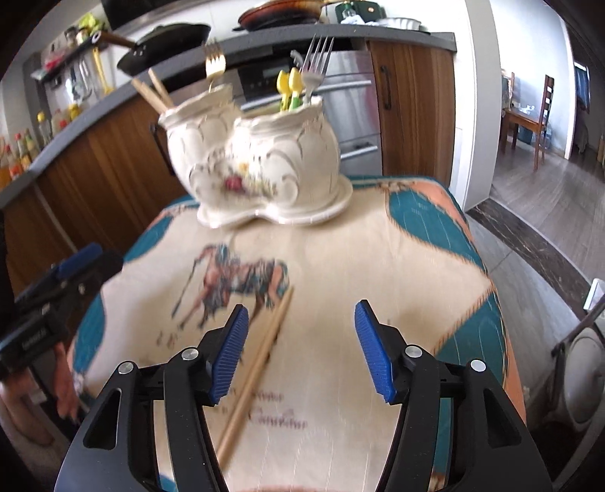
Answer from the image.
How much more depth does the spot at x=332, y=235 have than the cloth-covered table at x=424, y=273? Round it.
About 5 cm.
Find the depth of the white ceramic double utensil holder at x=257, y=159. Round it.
About 18 cm.
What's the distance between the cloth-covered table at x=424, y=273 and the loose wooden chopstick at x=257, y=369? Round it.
About 14 cm.
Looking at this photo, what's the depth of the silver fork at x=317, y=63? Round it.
About 18 cm.
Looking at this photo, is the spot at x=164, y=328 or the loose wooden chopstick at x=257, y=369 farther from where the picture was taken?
The spot at x=164, y=328.
